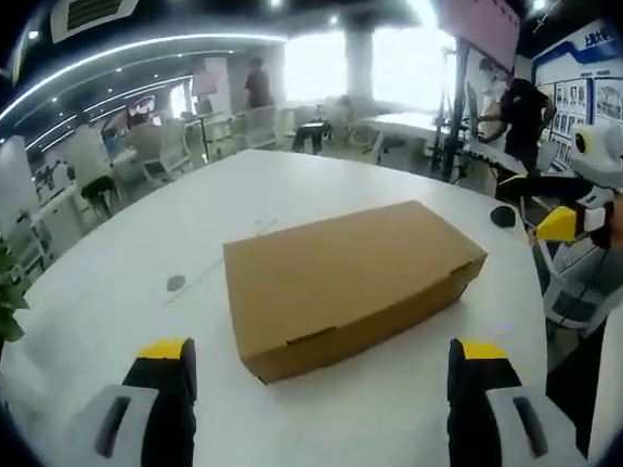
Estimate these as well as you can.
[request] Find the depth of the surface at 488,103. Measure in cm.
[reply] Around 135 cm.
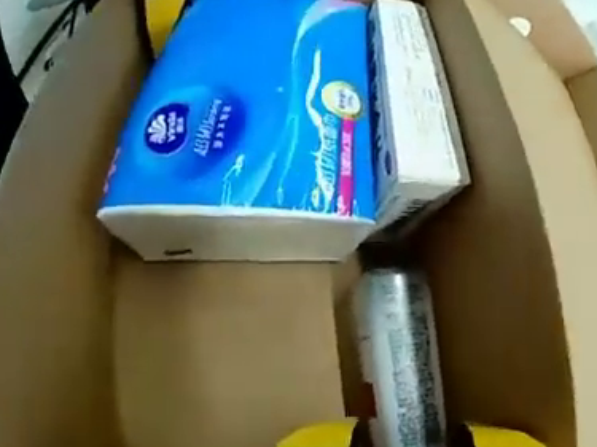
[request] Find the depth of the surface at 581,420. Measure in cm.
[reply] Around 5 cm.
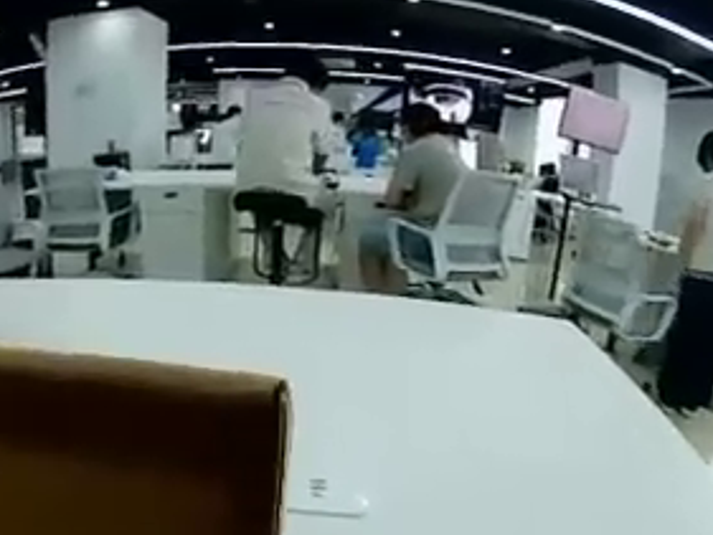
[request] Find the depth of the surface at 597,333. Measure in cm.
[reply] Around 338 cm.
